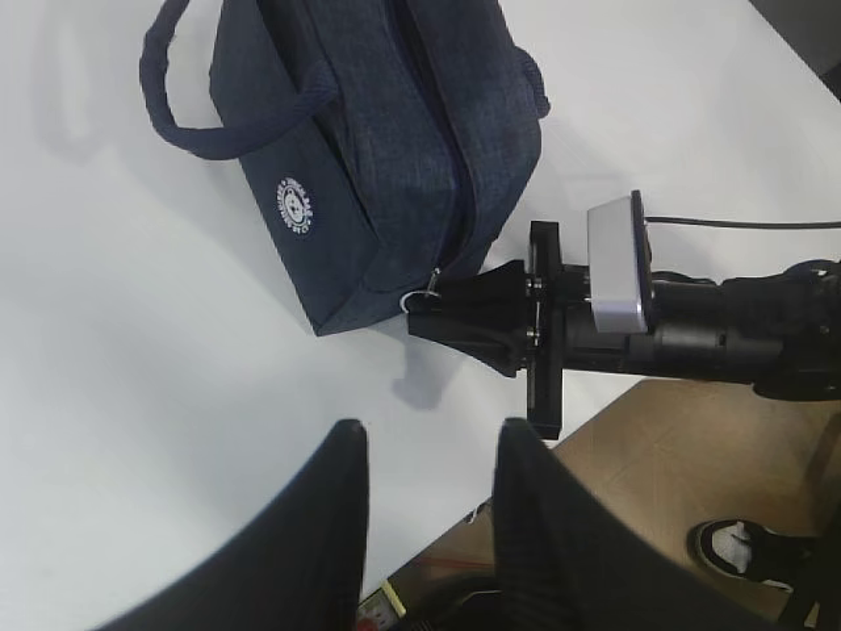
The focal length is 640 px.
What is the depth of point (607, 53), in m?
0.65
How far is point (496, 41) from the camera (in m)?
0.33
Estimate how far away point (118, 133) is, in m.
0.47
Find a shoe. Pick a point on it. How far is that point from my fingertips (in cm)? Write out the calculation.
Where the fingertips would meet: pixel (433, 465), depth ≈ 12.0 cm
Shoe: pixel (740, 548), depth ≈ 123.3 cm
Ahead = object depth - fingertip depth = 123.3 - 12.0 = 111.3 cm
Right of the fingertips ≈ 60.1 cm
Down from the fingertips ≈ 44.8 cm
Total distance = √(ahead² + right² + down²) = √(111.3² + 60.1² + 44.8²) = 134.2 cm
